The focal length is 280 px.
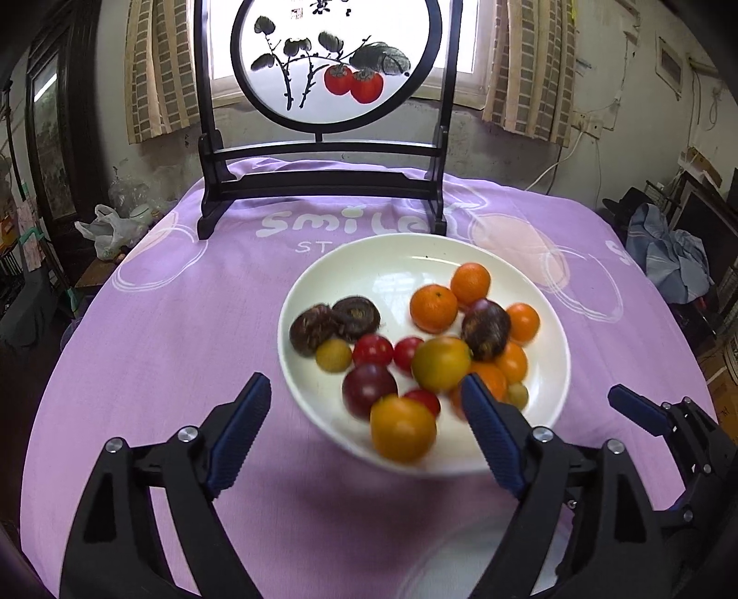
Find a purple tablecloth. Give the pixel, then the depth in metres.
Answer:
[185, 332], 0.241 metres

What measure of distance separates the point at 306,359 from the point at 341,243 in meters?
0.171

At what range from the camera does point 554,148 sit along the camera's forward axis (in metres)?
0.801

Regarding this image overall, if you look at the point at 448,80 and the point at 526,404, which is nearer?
the point at 526,404

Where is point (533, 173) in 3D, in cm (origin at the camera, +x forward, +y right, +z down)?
(90.5, 67.4, -52.0)

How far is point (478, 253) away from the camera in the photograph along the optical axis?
30.2 centimetres

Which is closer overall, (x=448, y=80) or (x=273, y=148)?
(x=448, y=80)

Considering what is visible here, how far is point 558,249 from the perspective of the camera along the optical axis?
14.27 inches

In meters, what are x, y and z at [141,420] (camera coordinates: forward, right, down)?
(0.172, -0.192, 0.101)

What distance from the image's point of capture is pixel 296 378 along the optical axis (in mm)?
191

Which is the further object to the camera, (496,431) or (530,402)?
(530,402)

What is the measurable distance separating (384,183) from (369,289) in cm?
19.6

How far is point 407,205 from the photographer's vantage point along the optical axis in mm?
428

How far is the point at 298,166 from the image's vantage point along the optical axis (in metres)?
0.480

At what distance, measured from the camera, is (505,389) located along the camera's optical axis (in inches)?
7.13

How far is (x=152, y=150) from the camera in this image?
83.0cm

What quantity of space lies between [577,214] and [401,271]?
18.14 inches

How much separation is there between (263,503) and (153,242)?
0.388 metres

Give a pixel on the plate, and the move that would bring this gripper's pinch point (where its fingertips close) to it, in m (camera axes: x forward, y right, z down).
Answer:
[369,263], offset (0.172, 0.005, -0.078)
